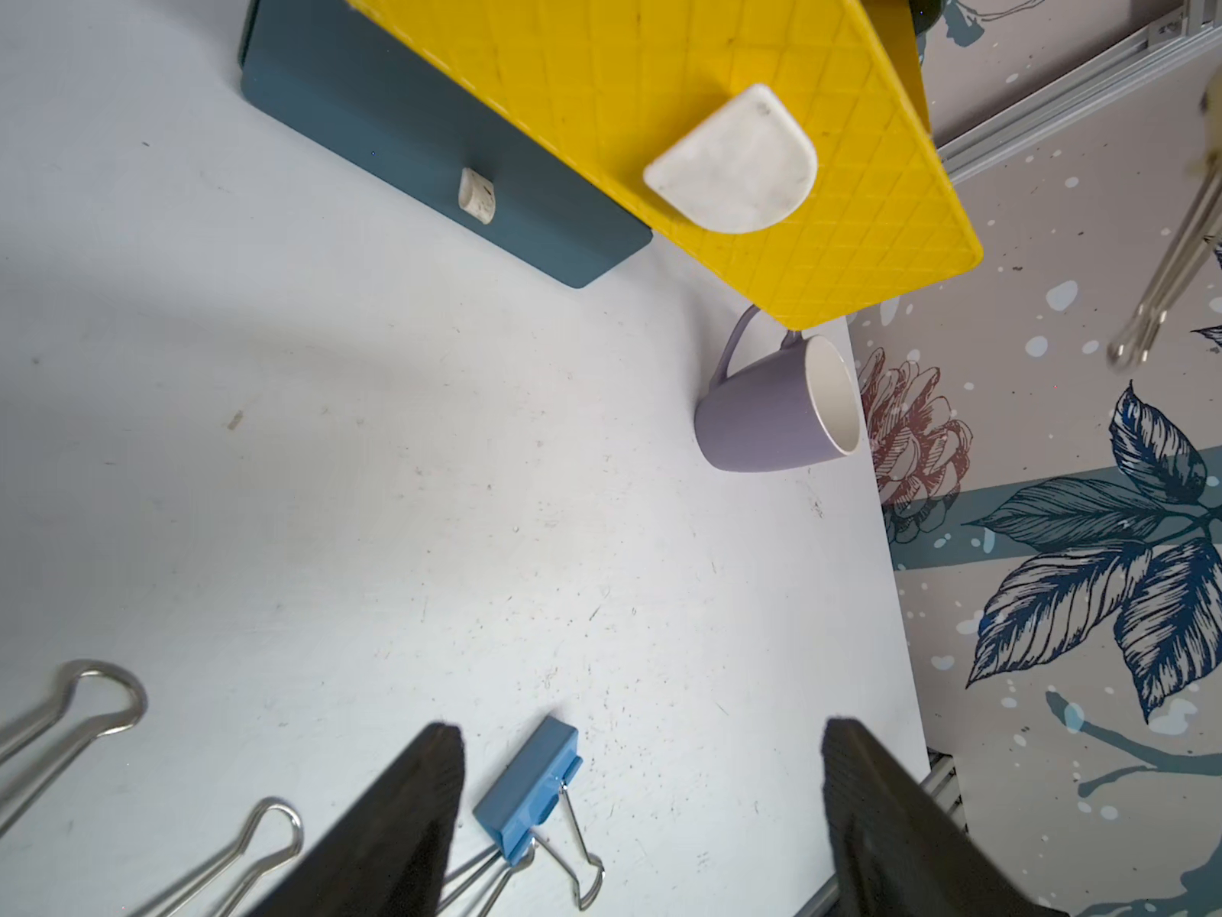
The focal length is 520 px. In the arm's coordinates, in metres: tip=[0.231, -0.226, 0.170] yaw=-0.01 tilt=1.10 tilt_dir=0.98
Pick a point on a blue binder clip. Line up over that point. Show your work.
Blue binder clip: at (528, 788)
Spot straight below the gripper: (338, 701)
Offset right in the image ~ 0.079 m
Offset up in the image ~ -0.035 m
Image right, in the arm's axes = (cos(yaw), sin(yaw)) = (cos(-0.01), sin(-0.01)) = (1.000, -0.010)
Image up, in the arm's axes = (-sin(yaw), cos(yaw)) = (0.010, 1.000)
Move = offset right * image right + offset up * image up = 0.079 * (1.000, -0.010) + (-0.035) * (0.010, 1.000) = (0.079, -0.036) m
Goal = tip + move = (0.231, -0.226) + (0.079, -0.036) = (0.310, -0.262) m
Length of the move = sqrt(0.079**2 + (-0.036)**2) = 0.087 m
Lined up to begin with (within 0.02 m)? 0.087 >= 0.02, so no
